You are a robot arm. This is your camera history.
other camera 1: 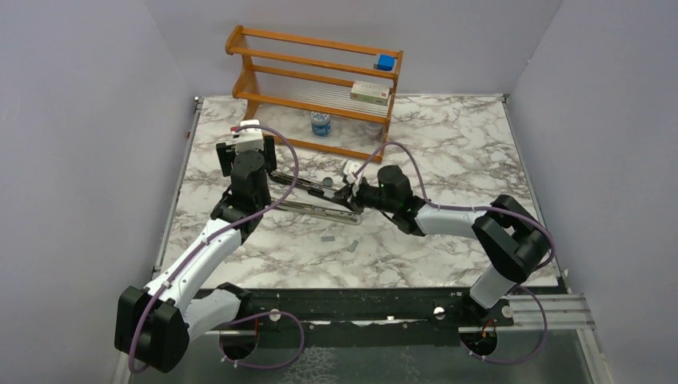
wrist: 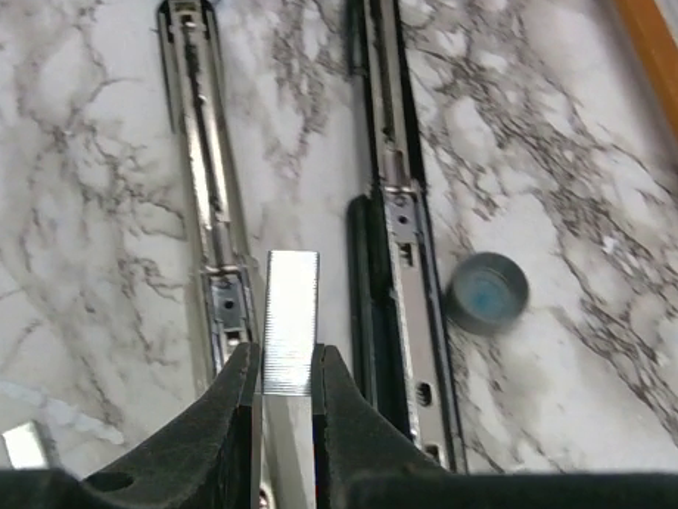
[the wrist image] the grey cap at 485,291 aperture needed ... 3 cm
